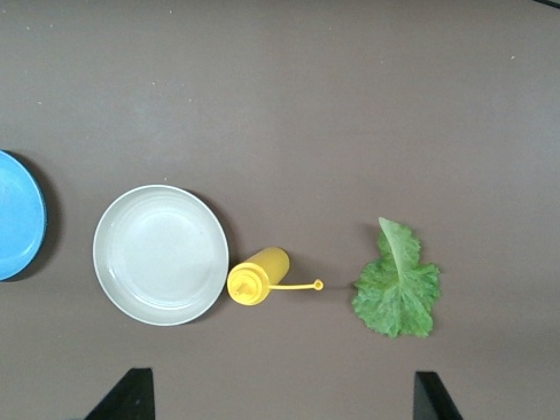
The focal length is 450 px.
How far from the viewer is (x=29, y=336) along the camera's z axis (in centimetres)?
70.5

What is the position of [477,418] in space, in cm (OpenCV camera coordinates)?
(27.5, 29.0, 58.6)

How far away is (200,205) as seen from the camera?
621 millimetres

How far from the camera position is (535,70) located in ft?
1.792

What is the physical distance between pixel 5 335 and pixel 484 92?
0.786m

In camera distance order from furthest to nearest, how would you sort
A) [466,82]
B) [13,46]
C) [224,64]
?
[13,46]
[224,64]
[466,82]

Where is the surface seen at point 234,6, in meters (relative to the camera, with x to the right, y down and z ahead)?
(-0.060, -0.276, 0.613)

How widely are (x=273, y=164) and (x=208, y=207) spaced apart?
11.1 centimetres

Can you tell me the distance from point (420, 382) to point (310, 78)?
52.0 cm

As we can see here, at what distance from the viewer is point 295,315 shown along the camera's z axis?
0.625 m

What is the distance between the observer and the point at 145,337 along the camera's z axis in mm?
669

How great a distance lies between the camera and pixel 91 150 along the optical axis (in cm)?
66.6

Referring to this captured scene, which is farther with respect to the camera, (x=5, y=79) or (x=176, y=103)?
(x=5, y=79)

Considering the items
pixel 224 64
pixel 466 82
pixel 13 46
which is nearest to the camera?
pixel 466 82

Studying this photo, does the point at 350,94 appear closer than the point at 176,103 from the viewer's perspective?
Yes

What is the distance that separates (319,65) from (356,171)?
0.491ft

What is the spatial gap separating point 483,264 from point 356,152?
0.229 m

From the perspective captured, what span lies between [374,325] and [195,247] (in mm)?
273

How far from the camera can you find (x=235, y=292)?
48.1cm

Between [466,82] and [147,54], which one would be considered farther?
[147,54]

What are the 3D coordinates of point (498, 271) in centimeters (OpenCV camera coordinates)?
(29.3, 8.2, 57.0)

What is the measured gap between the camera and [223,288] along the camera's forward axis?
641mm

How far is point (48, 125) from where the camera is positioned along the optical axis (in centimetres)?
67.6
